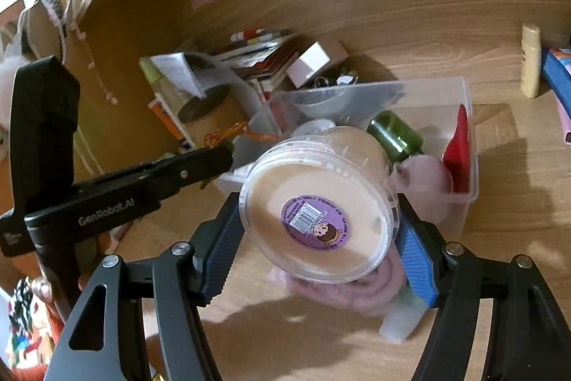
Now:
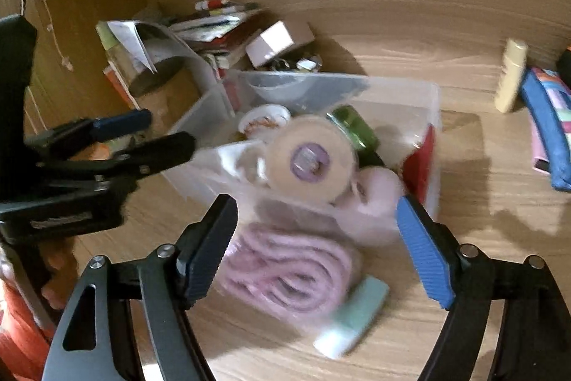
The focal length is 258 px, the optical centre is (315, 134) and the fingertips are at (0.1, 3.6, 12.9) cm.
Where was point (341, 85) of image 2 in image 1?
[379, 95]
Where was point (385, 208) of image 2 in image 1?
[431, 193]
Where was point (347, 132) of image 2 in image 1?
[391, 136]
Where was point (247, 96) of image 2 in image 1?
[292, 114]
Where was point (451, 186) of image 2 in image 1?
[491, 169]
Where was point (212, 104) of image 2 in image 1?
[260, 125]
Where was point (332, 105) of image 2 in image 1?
[374, 114]
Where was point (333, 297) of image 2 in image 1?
[394, 279]
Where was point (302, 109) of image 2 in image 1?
[346, 121]
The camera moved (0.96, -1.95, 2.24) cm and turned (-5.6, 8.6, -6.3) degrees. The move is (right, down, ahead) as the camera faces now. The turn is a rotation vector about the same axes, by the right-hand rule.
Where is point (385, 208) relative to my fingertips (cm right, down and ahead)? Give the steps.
In image 1: (431, 193)
Lens distortion: large, but it mostly cancels out here
Corrected for the turn = (431, 193) rotated by (5.6, -8.6, 6.3) degrees = (380, 174)
Shift in y = 174 - 208 = -34 px
Pixels from centre = 174 - 134 = 40 px
Depth = (focal length · move down - pixels from centre · move ahead) / shift = (258 · (-1.95) - 40 · 2.24) / (-34) = (-503.1 - 89.6) / (-34) = -592.7 / (-34) = 17.4 cm
Right of the camera ≈ 5.0 cm
Down from the camera ≈ 5.3 cm
Offset = (right, down, depth) - fingertips = (5.0, 5.3, 17.4) - (0.1, 3.6, 12.9) = (4.9, 1.7, 4.5) cm
Between the fingers? no
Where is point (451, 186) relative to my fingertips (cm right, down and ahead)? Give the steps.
In image 1: (491, 169)
Lens distortion: too large to triangulate
Estimated depth ≈ 22.9 cm
Right of the camera ≈ 13.6 cm
Down from the camera ≈ 5.2 cm
Offset = (right, down, depth) - fingertips = (13.6, 5.2, 22.9) - (0.1, 3.6, 12.9) = (13.5, 1.6, 10.0) cm
Between the fingers? no
